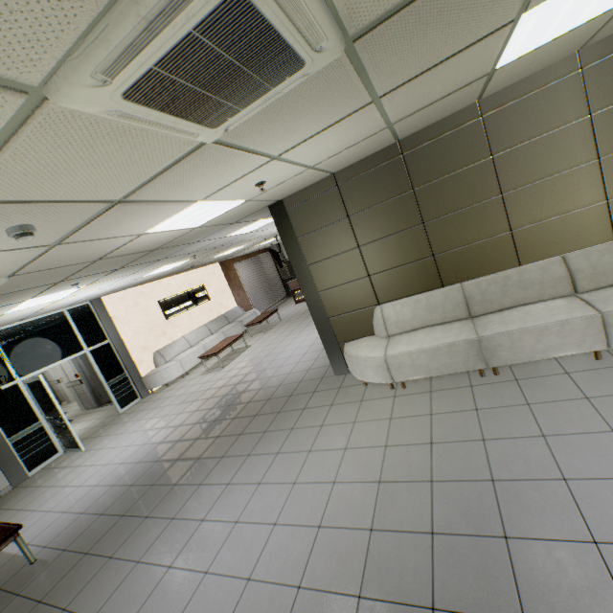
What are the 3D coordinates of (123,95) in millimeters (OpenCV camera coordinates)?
(-747, -861, 1249)

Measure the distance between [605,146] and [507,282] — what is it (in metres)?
1.80

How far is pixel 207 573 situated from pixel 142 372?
804 centimetres

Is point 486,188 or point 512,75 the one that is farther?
point 486,188

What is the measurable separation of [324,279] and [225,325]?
8.74 m

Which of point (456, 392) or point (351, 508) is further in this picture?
point (456, 392)

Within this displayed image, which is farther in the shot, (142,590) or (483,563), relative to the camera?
(142,590)

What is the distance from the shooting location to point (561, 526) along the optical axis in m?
2.11

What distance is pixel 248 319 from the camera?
1355 centimetres

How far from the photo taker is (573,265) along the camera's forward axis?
385 centimetres

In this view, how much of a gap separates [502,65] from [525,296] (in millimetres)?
2663

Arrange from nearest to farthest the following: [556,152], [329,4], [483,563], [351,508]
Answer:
[329,4] < [483,563] < [351,508] < [556,152]

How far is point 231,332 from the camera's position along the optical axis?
486 inches

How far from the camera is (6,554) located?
14.1 feet

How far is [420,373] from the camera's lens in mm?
4262

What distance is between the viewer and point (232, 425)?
17.8ft

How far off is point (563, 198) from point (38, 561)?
802 cm

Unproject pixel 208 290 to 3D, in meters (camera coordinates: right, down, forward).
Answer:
(-4.21, -0.68, 13.15)

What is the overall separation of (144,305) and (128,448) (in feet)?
17.6

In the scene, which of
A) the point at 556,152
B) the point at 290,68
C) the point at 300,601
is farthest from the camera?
the point at 556,152

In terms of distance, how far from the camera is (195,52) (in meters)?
1.18

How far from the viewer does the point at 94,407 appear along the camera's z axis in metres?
10.6

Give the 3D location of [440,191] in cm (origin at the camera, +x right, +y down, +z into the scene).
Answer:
(186, -161, 427)
